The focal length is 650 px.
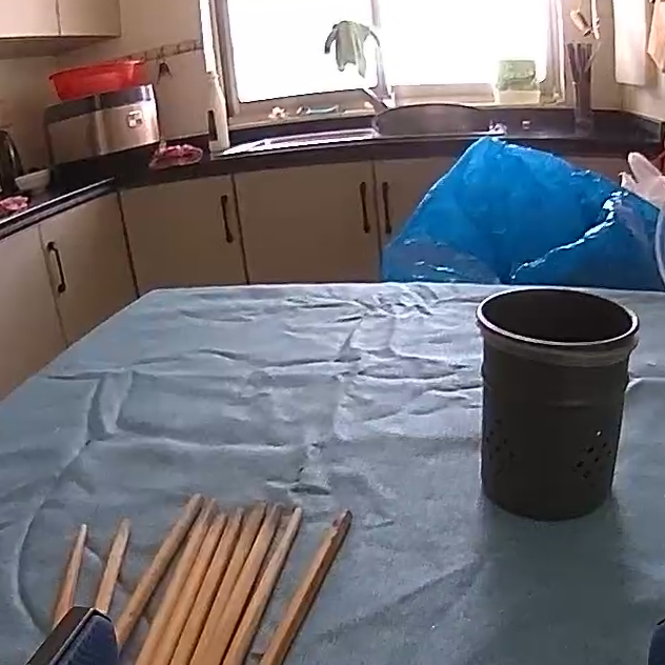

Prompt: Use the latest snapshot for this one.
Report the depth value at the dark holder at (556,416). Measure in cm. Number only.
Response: 29.8

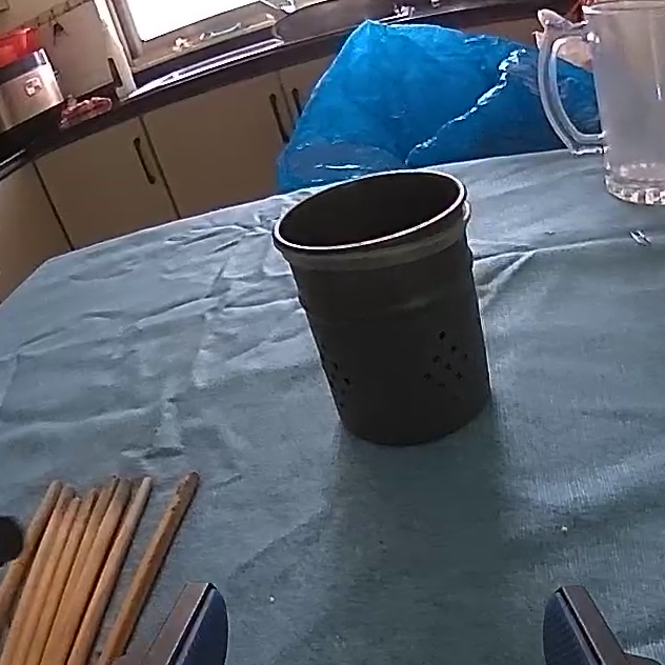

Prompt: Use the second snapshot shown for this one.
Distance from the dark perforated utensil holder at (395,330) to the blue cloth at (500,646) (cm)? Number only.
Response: 12.6

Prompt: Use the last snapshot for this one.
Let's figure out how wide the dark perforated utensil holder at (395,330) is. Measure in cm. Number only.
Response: 7.0

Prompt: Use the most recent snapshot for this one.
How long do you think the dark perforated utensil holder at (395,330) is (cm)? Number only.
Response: 12.6

